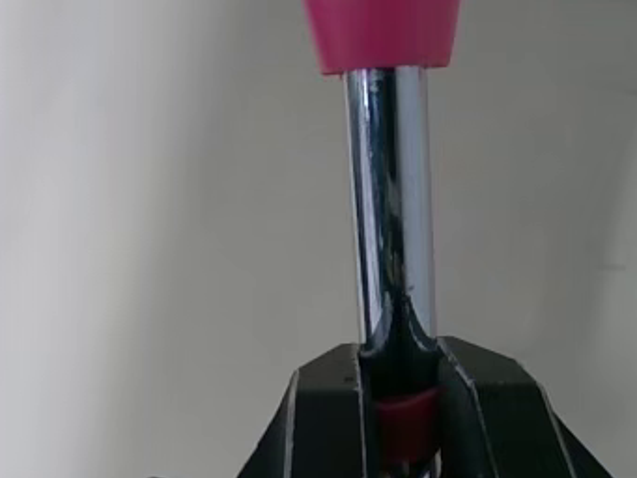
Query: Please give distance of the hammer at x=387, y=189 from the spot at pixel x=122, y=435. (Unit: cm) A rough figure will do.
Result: about 8 centimetres
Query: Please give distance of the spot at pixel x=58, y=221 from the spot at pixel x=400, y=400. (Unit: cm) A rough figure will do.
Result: about 8 centimetres
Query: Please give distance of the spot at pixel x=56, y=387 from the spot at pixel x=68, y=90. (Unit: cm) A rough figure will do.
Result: about 6 centimetres
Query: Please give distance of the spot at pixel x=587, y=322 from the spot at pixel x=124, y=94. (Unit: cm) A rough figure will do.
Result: about 10 centimetres
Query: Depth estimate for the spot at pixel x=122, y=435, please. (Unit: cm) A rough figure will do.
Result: about 14 centimetres
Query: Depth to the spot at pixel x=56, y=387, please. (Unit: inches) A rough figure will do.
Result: about 5 inches
